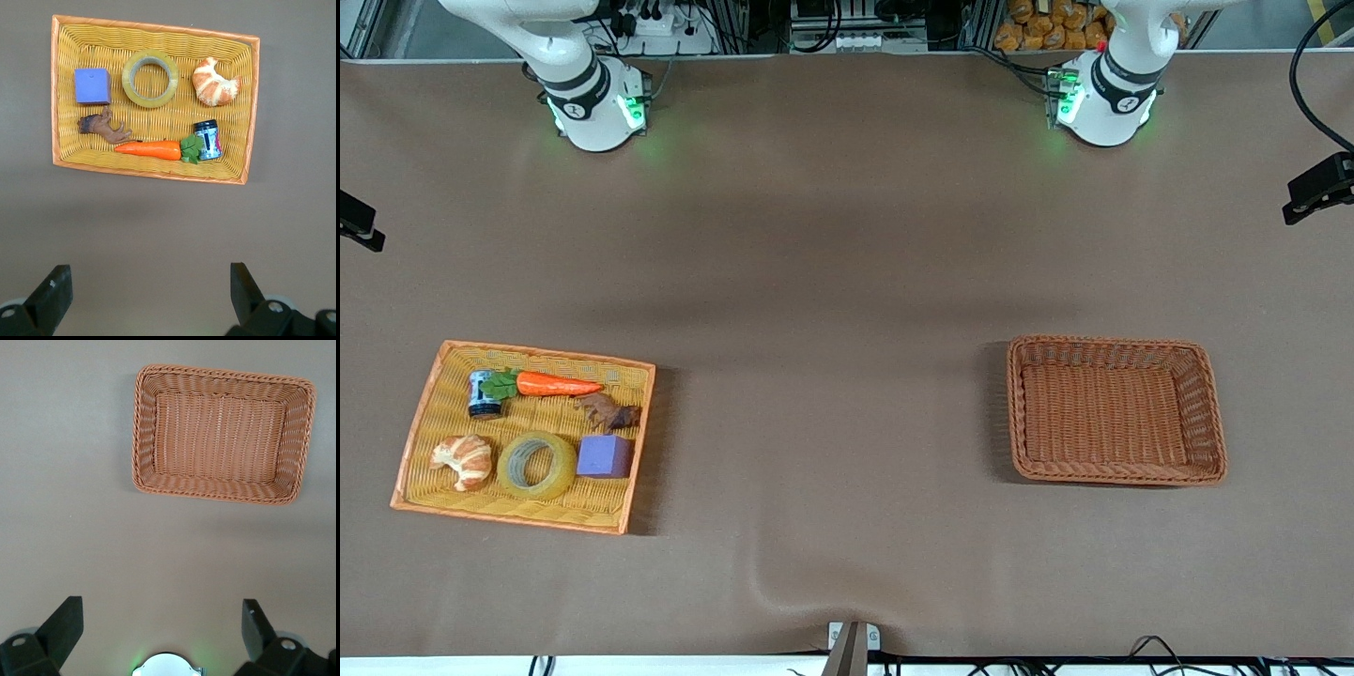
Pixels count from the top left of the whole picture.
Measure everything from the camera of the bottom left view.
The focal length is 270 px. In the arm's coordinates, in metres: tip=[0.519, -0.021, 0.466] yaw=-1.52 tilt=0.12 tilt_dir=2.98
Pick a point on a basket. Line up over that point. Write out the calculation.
Basket: at (223, 491)
Going straight down, the gripper lands at: (180, 496)
Error right in the image ≈ 0.093 m
Error up in the image ≈ 0.014 m
Image right, in the arm's axes = (cos(yaw), sin(yaw)) = (cos(-1.52), sin(-1.52)) = (0.051, -0.999)
Image up, in the arm's axes = (-sin(yaw), cos(yaw)) = (0.999, 0.051)
Move = error right * image right + error up * image up = 0.093 * (0.051, -0.999) + 0.014 * (0.999, 0.051) = (0.019, -0.092) m
Goal = tip + move = (0.519, -0.021) + (0.019, -0.092) = (0.538, -0.113) m
Distance to move = sqrt(0.019^2 + (-0.092)^2) = 0.094 m
Lined up already (within 0.02 m)? 0.094 >= 0.02, so no
